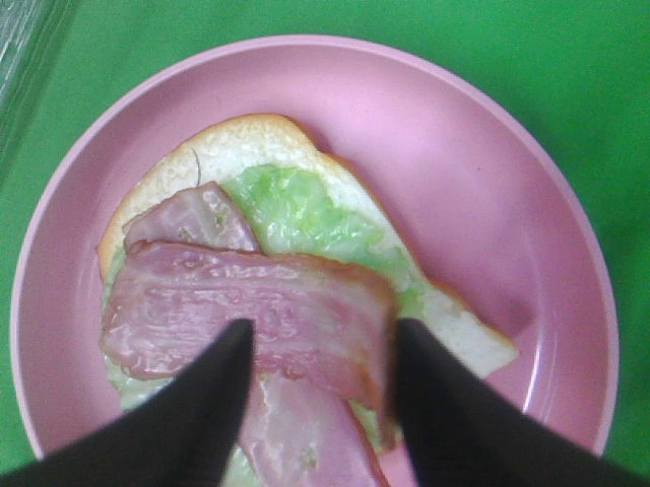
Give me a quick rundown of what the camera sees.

A round pink plate sits on a green surface, with an open sandwich on it. The sandwich is a piece of bread topped with something leafy and green and strips of bacon-like meat. Two dark, blurry gripper fingers come in from the bottom edge.

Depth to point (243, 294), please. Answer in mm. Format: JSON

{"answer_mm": 170}

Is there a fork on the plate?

No, there's no fork on it.

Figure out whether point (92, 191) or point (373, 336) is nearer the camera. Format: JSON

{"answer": "point (373, 336)"}

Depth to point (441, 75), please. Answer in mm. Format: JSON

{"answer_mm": 165}

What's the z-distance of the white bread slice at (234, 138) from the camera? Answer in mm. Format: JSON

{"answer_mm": 179}

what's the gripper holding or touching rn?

It looks to have the end of a strip of bacon-like meat between its fingers.

